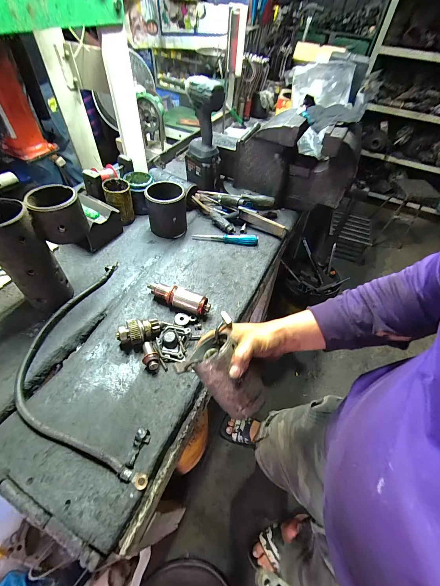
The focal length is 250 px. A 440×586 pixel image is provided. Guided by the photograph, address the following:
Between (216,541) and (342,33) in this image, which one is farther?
(342,33)

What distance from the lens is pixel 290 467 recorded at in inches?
20.97

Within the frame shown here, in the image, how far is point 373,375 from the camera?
1.335 ft

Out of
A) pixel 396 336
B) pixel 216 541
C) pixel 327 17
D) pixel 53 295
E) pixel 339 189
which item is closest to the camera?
pixel 396 336

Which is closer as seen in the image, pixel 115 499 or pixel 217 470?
pixel 115 499

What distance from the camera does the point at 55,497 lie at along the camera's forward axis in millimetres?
385

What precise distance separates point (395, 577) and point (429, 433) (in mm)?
116

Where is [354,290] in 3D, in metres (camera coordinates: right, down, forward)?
(0.216, -0.003, 0.408)

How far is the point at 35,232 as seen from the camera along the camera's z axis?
1.554ft

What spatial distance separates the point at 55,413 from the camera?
45.7 cm

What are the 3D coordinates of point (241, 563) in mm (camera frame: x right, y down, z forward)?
(79, 1002, 940)

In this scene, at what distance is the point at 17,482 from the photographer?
0.392 metres

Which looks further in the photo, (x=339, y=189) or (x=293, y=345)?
(x=339, y=189)

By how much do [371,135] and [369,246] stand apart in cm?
101.3

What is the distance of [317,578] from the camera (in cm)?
51.8

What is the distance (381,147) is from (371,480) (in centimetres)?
270.8

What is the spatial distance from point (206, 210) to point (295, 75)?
27.94 inches

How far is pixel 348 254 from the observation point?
6.354 ft

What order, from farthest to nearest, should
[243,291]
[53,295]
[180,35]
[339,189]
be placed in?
[180,35] → [339,189] → [243,291] → [53,295]

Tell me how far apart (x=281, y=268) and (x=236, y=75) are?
34.41 inches

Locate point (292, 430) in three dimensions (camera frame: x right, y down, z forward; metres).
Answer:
(0.158, 0.299, 0.553)

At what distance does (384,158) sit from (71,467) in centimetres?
288.1

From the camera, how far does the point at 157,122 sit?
120.1cm
